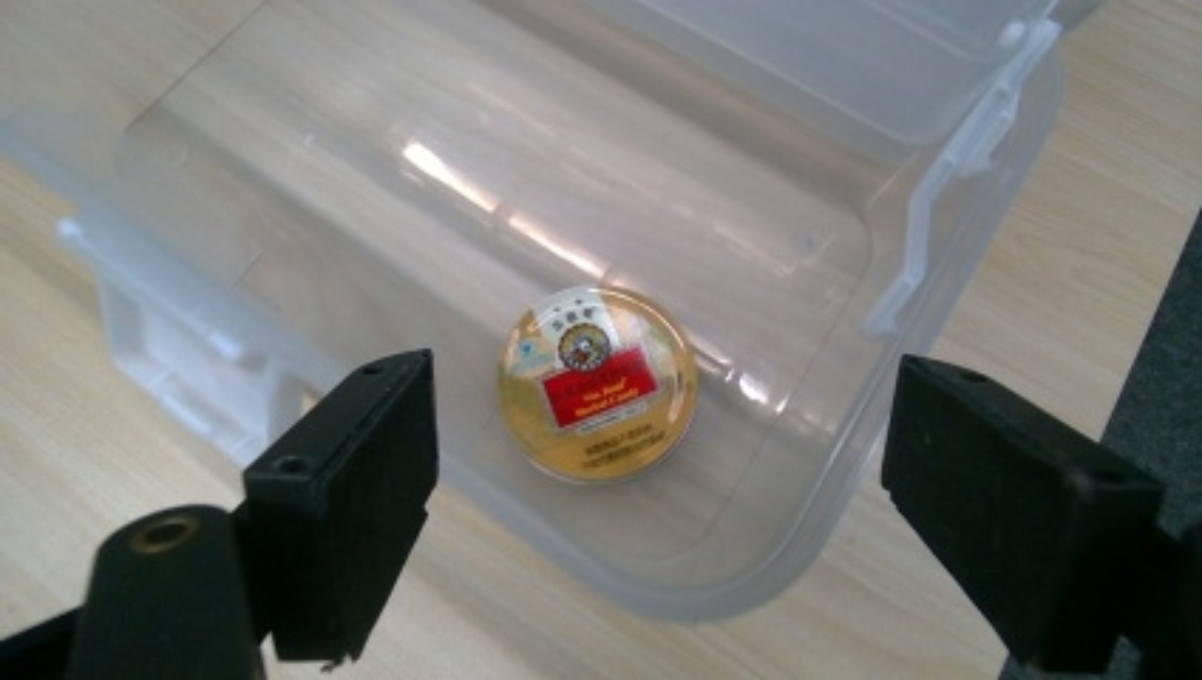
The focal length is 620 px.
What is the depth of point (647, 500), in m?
0.229
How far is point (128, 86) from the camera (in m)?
0.285
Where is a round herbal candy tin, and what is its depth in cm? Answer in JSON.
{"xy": [599, 364], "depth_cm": 21.7}
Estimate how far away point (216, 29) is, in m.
0.294
